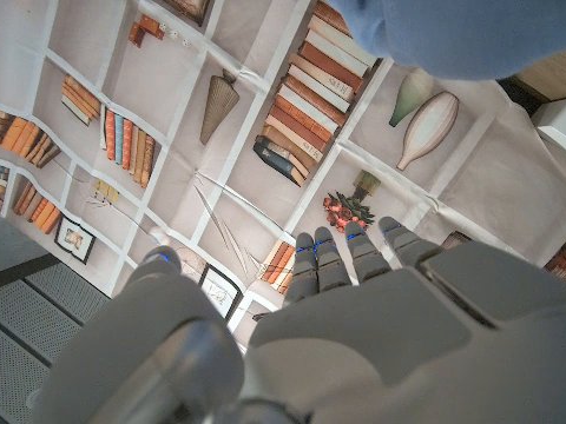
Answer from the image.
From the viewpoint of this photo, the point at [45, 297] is 135.0 centimeters away.
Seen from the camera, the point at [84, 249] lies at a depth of 70.5 centimeters.
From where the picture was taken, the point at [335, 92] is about 46.4 centimeters away.
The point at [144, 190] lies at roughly 62.2 centimeters from the camera.
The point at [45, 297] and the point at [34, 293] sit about 5.0 centimeters from each other.
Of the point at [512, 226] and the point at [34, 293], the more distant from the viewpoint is the point at [34, 293].
